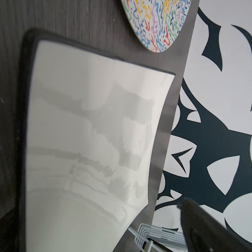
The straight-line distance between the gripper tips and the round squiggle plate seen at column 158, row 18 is 8.4 in.
